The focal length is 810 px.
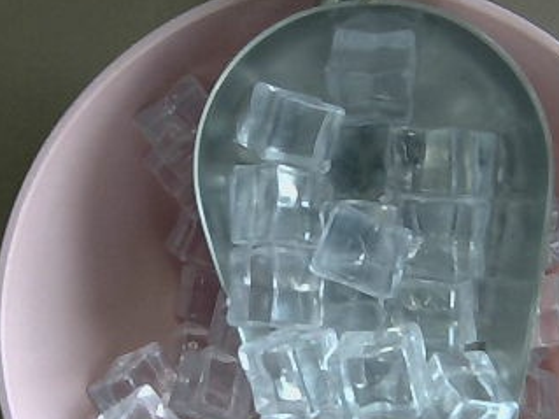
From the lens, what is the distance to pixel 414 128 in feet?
0.775

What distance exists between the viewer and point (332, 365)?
0.230 meters

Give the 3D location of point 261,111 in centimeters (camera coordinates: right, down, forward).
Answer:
(-0.5, -2.8, 23.6)

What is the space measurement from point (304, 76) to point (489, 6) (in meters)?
0.054

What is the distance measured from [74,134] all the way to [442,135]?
4.10 inches

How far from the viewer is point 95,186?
0.837 ft

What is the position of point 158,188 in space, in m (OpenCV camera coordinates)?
(-0.043, -0.007, 0.286)

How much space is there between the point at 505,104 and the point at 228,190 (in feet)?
0.264

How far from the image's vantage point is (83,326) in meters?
0.266

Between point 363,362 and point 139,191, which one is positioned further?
point 139,191

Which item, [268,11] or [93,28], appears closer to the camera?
[268,11]

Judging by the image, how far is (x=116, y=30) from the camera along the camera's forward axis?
33.1 cm

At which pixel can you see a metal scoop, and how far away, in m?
(372,198), 0.240 m

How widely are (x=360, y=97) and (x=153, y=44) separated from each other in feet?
0.198

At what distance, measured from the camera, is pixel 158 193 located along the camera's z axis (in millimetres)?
288

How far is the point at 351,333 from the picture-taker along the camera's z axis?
0.766 ft

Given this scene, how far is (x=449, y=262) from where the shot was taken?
23.2 cm
